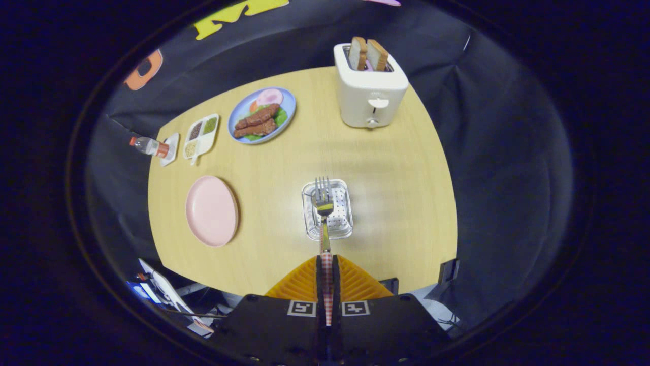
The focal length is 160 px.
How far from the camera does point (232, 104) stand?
0.41m

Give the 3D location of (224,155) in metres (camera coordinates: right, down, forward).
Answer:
(-0.298, -0.101, 0.385)

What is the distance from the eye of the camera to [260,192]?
1.193ft

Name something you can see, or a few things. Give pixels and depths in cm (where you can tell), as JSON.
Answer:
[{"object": "pink plate", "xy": [210, 211], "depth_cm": 35.6}, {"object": "small bottle", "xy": [147, 146]}, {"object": "white divided tray", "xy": [200, 134], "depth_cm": 38.1}, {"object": "table", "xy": [396, 203], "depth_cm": 33.3}, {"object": "white toaster", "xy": [368, 94], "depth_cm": 22.6}, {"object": "wire cutlery holder", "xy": [340, 223]}]

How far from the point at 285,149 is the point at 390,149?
0.25 metres

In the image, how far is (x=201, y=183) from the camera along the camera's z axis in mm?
356

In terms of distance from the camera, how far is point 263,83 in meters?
0.41

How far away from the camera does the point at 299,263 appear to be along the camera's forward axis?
33.2 centimetres

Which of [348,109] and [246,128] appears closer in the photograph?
[348,109]

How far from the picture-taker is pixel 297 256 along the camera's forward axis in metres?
0.33

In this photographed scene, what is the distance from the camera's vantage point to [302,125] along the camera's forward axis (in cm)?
37.9

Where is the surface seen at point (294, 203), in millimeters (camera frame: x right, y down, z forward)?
(-78, 42, 354)

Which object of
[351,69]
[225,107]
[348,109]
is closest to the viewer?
[351,69]

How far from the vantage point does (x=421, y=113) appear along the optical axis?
0.36 metres

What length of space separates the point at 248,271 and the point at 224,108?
0.58 m

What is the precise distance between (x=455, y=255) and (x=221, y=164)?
2.288 ft

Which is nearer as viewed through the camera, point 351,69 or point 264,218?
point 351,69

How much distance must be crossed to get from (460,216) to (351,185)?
39.1 centimetres
